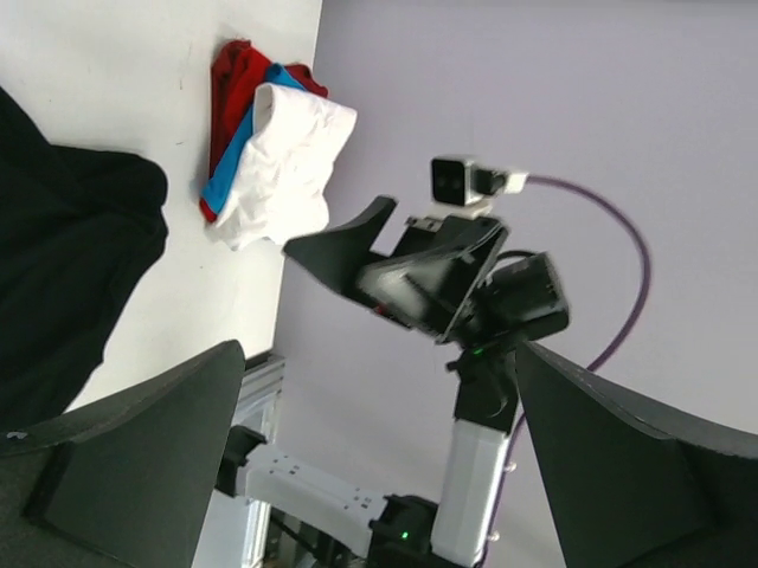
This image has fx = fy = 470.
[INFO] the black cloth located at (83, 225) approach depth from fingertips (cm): 25
